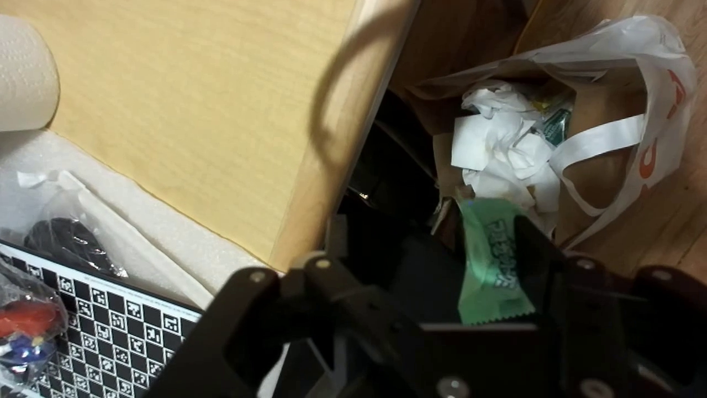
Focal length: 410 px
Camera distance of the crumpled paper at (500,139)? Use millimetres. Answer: Close to 533mm.
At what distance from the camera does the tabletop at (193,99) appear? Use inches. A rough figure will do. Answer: Somewhere near 13in.
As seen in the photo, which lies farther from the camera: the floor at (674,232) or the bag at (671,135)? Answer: I think the floor.
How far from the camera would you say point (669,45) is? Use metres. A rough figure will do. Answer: Looks like 0.80m.
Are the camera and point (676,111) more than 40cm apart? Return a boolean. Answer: True
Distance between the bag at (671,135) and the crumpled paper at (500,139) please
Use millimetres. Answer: That's roughly 400mm.
